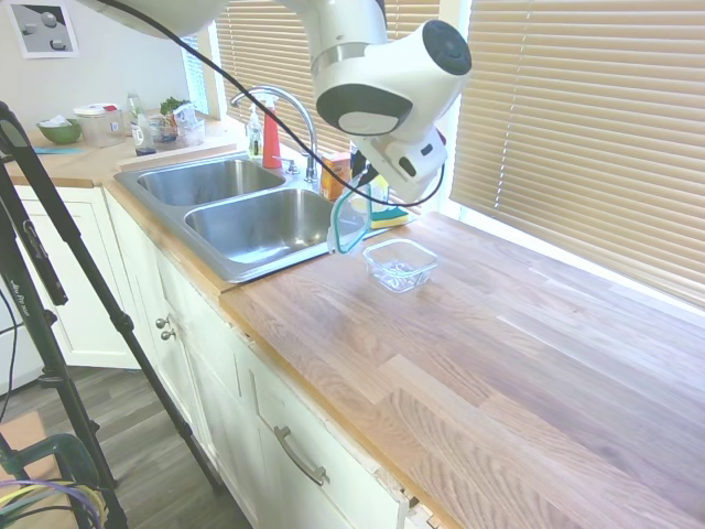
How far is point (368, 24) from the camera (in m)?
0.480
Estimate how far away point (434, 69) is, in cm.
45.6
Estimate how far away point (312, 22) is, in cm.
49.9
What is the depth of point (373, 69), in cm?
46.1
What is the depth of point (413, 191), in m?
0.638
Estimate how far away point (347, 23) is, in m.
0.474
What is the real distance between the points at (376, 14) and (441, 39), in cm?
8.7
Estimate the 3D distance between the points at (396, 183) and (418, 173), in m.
0.077
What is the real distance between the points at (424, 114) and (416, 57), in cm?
7.3
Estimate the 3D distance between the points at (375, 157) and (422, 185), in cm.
9.5
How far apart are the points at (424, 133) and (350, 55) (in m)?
0.152
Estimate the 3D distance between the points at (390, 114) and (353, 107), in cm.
4.4
